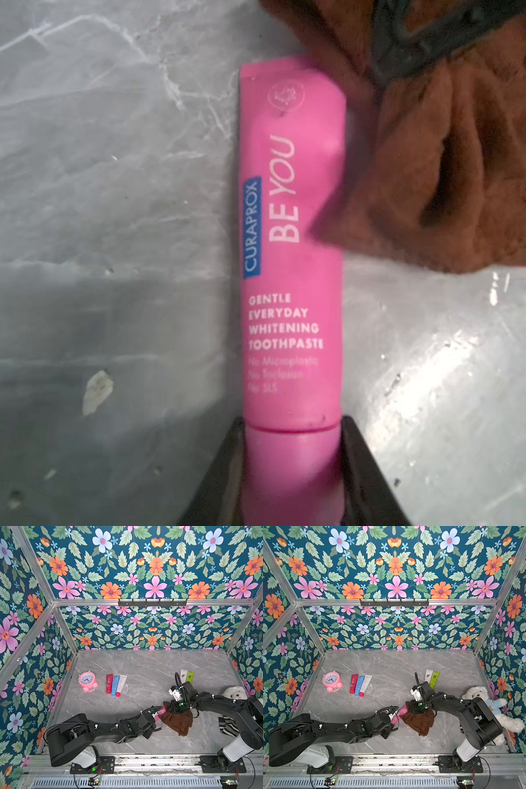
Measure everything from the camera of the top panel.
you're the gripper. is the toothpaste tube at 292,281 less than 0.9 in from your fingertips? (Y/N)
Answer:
N
